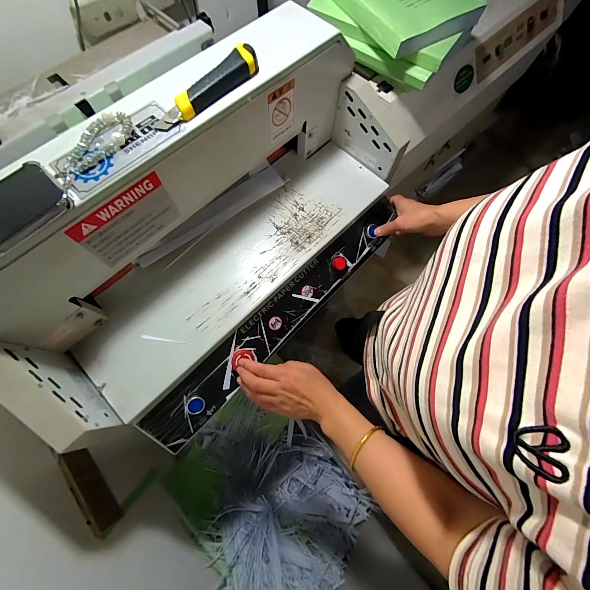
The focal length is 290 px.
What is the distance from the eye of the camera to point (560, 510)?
14.1 centimetres

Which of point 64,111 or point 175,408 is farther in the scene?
point 64,111

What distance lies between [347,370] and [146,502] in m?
0.904

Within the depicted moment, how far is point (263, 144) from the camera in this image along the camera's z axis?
1.495ft

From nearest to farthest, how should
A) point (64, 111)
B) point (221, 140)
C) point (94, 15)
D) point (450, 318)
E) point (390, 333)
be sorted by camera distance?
point (450, 318) < point (390, 333) < point (221, 140) < point (64, 111) < point (94, 15)

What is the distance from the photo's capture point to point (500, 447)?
166 millimetres

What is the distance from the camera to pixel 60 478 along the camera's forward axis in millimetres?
502

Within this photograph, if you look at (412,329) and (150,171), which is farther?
(150,171)

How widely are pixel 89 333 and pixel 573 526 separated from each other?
550 millimetres

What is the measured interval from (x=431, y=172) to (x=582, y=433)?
1.732 metres

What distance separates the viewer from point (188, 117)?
344mm

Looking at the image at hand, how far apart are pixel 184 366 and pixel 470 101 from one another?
985 mm

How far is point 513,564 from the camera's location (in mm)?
171

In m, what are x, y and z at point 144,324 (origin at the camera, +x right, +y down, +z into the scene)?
(-0.238, 0.046, 0.452)

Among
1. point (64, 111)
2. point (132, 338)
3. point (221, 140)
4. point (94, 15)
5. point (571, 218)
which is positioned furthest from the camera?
point (94, 15)

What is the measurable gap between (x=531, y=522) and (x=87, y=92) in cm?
82.4

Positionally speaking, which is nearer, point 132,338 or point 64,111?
point 132,338

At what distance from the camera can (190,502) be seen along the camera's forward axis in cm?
79.3

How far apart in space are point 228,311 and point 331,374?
3.226 ft

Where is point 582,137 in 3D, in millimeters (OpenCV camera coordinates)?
(1716, -938, 1710)

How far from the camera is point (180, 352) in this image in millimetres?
446

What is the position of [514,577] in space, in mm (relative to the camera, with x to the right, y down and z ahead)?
(128, 165, 168)

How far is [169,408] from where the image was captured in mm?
449
